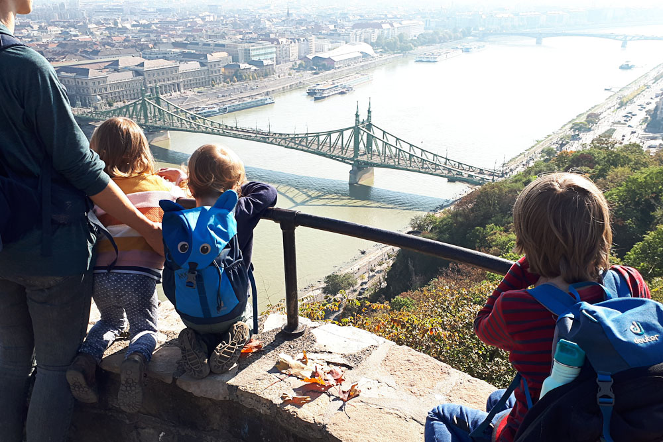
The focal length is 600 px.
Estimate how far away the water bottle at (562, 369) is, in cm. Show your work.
Edge pixels: (561, 339), (540, 399)
Actual size ≈ 6.6 cm
Apparent size = sqrt((561 - 540)^2 + (399 - 339)^2) = 64 px
Distance = focal length * actual size / apparent size = 600 * 6.6 / 64 = 61.9 cm
